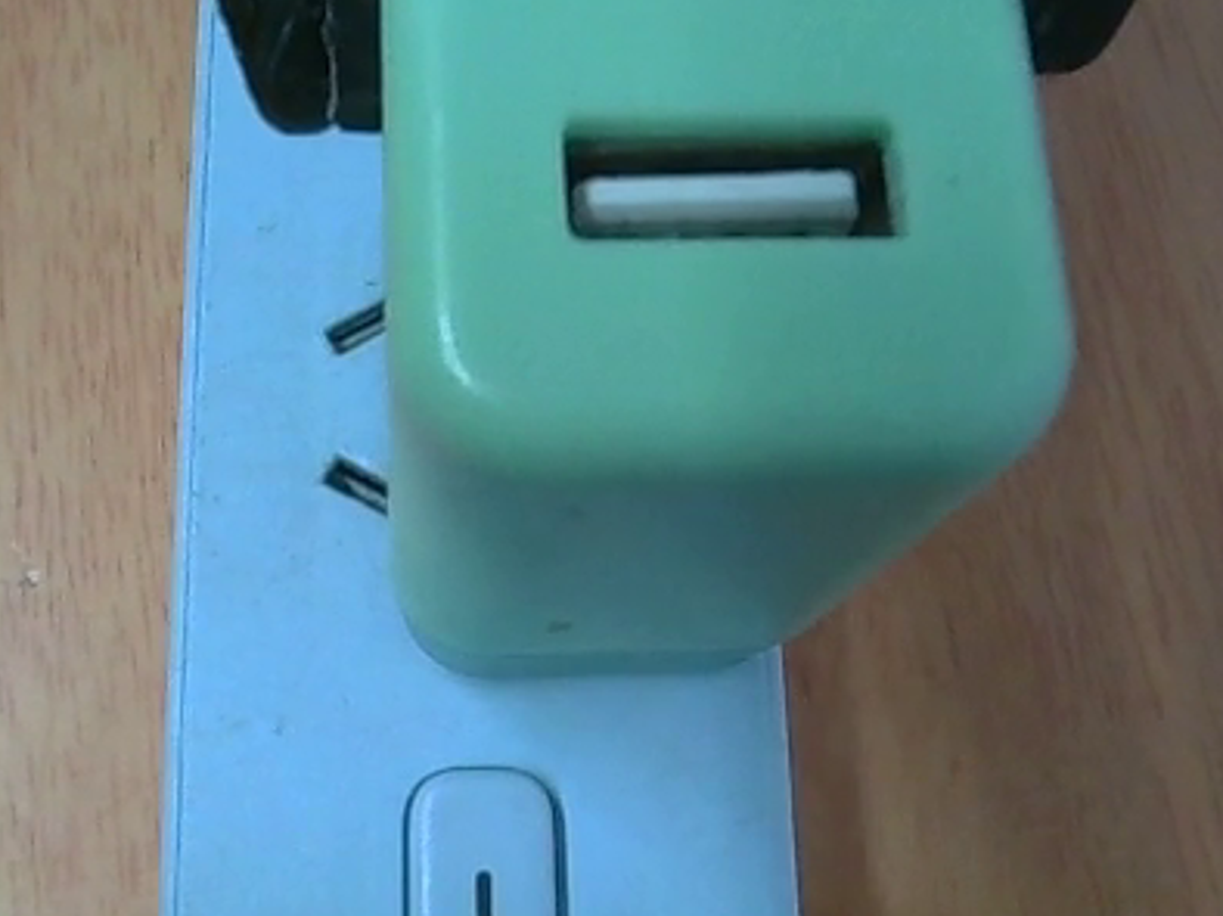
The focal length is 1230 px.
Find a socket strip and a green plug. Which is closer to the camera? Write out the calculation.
Socket strip: at (302, 796), depth ≈ 8.4 cm
Green plug: at (715, 330), depth ≈ 4.4 cm
Depths: 4.4 < 8.4
Closer: green plug
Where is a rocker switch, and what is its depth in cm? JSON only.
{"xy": [485, 908], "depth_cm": 8.2}
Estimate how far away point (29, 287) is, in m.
0.126
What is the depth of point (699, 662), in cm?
8.1
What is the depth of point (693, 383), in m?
0.043
